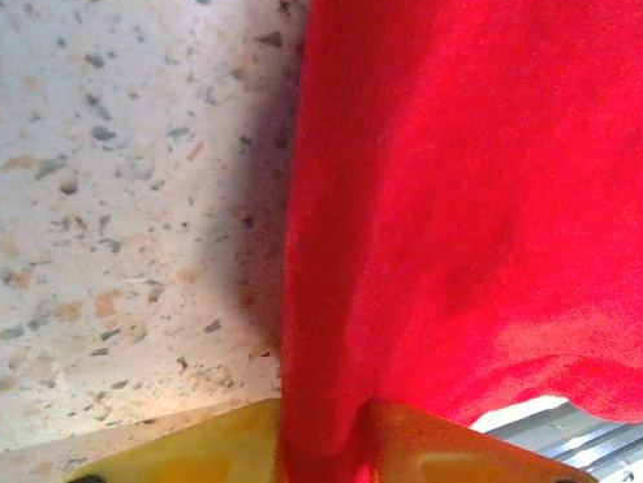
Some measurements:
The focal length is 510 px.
1. In this picture, how far from the camera is point (43,418) (cm)?
7.0 cm
2. In this picture, how far from the camera is point (615,439) (cm)?
24.4 cm
3. In this picture, how far from the camera is point (384,223) (cm)?
7.0 cm
4. In this picture, how far from the camera is point (426,359) (cm)?
10.0 cm
